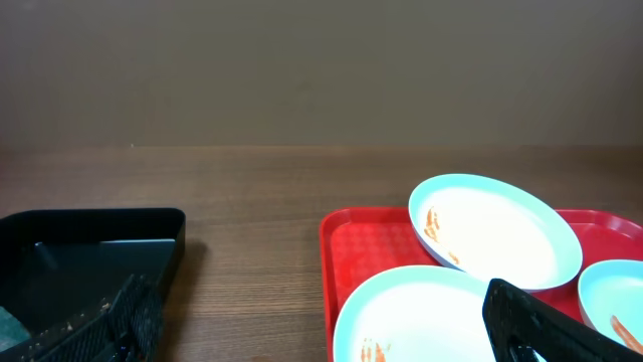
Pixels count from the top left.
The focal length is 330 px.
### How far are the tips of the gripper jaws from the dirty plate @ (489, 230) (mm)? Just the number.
373

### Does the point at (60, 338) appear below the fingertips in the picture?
yes

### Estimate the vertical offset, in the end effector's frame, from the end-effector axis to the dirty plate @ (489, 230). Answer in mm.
down 160

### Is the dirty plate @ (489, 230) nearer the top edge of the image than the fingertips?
yes

